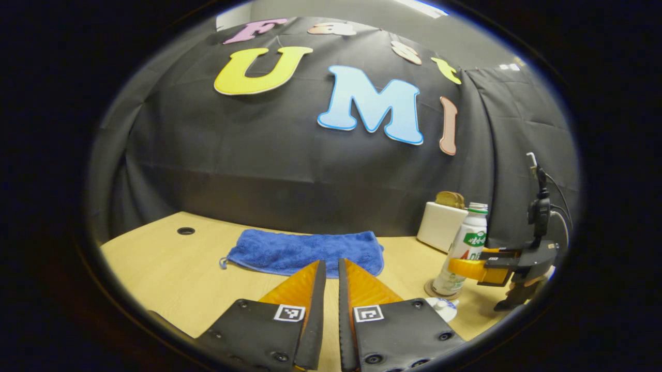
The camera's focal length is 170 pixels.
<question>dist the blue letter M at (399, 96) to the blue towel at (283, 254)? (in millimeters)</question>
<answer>696 mm.</answer>
